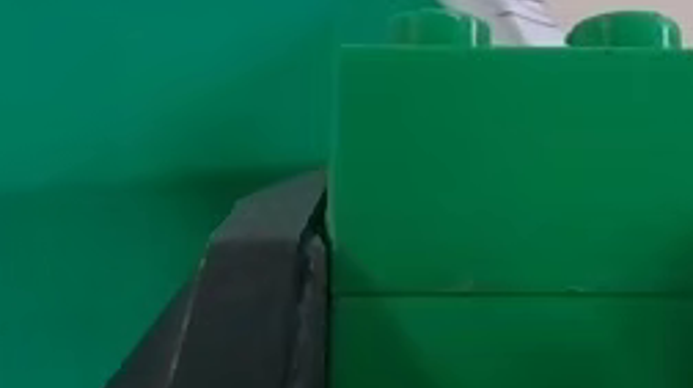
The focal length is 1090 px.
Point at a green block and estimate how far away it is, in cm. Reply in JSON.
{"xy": [545, 287], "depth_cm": 8.0}
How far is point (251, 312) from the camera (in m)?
0.070
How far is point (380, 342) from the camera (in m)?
0.079
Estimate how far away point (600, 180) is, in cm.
8.2
